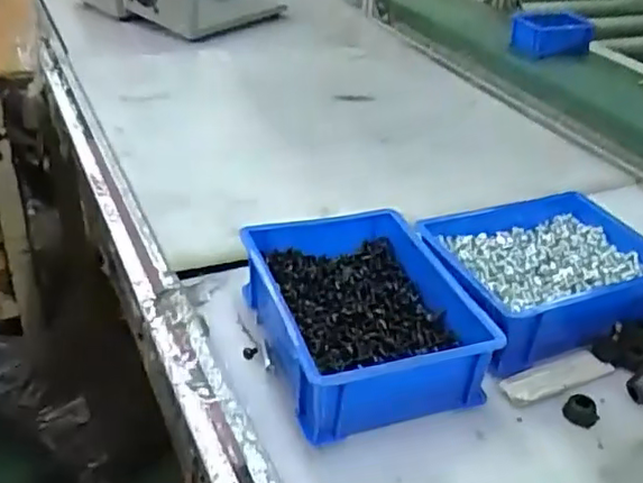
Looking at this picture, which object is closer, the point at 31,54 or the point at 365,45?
the point at 31,54

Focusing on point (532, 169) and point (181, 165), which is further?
point (532, 169)

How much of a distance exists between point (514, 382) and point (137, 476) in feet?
3.233

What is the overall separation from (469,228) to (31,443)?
1.053m

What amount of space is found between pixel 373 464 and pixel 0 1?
1.149 meters

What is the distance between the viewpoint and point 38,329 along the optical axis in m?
1.308

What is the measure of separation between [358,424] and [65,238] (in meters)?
1.462

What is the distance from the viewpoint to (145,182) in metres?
0.758

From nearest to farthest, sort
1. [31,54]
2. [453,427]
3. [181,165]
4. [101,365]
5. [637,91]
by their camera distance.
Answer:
[453,427] < [181,165] < [31,54] < [637,91] < [101,365]

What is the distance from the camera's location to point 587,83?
120.5 centimetres

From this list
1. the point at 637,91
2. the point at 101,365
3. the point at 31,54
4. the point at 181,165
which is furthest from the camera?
the point at 101,365

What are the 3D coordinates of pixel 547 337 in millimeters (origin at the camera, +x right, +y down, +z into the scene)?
(177, 75, 532)

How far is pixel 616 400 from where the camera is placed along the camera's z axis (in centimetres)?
51.4

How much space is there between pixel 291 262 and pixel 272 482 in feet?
0.665

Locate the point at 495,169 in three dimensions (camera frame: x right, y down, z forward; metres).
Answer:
(0.230, -0.096, 0.897)

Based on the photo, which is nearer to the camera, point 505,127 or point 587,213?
point 587,213

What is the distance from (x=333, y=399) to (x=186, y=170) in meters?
0.413

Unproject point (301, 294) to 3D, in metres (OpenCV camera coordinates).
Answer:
(-0.016, 0.043, 0.558)

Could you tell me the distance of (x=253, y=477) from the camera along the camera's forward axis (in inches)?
17.43

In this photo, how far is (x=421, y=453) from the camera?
473 millimetres

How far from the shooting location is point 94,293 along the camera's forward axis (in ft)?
5.992

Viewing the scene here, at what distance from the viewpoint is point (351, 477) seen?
1.492 feet

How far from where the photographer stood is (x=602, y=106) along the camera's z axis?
3.737 feet
